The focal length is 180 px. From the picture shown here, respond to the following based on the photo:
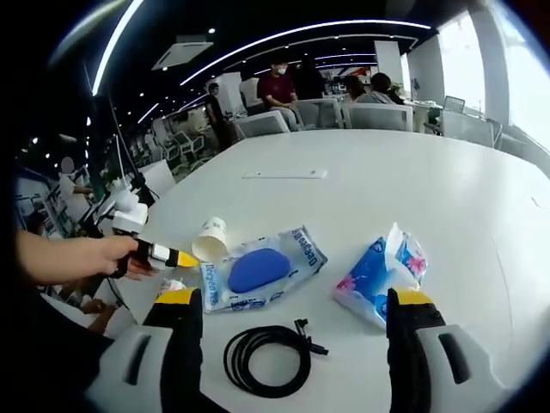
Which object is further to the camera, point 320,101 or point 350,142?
point 320,101

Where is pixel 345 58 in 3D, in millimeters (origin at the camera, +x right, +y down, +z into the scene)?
(1636, -4505, 3804)

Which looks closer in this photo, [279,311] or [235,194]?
[279,311]

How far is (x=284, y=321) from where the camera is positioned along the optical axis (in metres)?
0.236

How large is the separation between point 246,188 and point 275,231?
10.09 inches

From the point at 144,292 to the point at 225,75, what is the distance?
533.9cm

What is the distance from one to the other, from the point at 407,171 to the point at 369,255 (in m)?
0.392

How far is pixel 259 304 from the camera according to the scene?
0.858 feet

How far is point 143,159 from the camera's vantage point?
130.61 inches

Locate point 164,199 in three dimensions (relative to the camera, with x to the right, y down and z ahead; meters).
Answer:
(-0.604, -0.051, 0.724)

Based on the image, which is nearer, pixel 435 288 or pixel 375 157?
pixel 435 288

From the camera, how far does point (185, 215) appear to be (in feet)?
1.796

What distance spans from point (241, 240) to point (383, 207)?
0.340 meters

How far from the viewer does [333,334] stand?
205 mm

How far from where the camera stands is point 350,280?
244 mm

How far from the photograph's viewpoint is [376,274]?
22.4 centimetres

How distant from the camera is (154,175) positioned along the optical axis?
1.835 meters

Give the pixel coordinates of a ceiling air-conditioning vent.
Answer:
(182,54)
